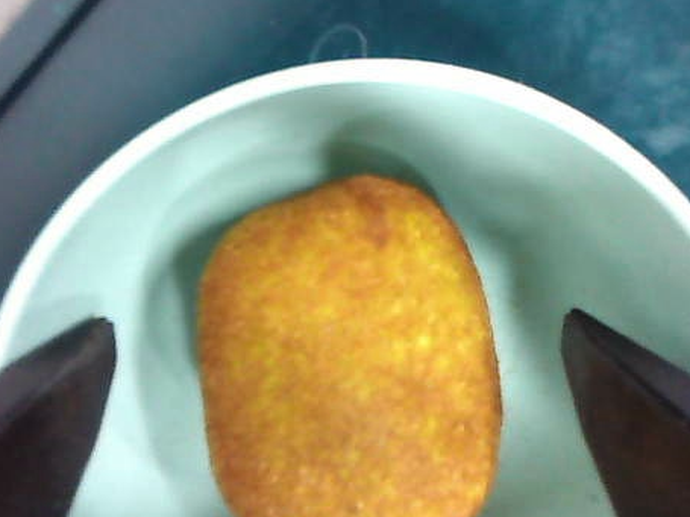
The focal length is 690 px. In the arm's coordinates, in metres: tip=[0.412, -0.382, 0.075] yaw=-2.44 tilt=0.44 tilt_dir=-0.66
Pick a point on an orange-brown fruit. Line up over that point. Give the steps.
Orange-brown fruit: at (352, 355)
Going straight down, the gripper lands at: (347, 333)
Offset right in the picture: about 0.002 m
Offset up in the picture: about -0.003 m
Picture right, in the arm's axes = (cos(yaw), sin(yaw)) = (cos(-2.44), sin(-2.44)) = (-0.764, -0.645)
Picture up, in the arm's axes = (-sin(yaw), cos(yaw)) = (0.645, -0.764)
Move = offset right * picture right + offset up * picture up = 0.002 * (-0.764, -0.645) + (-0.003) * (0.645, -0.764) = (-0.003, 0.001) m
Goal = tip + move = (0.412, -0.382) + (-0.003, 0.001) = (0.409, -0.381) m
Length of the move = sqrt((-0.003)^2 + 0.001^2) = 0.003 m
Already lined up (within 0.02 m)? 0.003 < 0.02, so yes
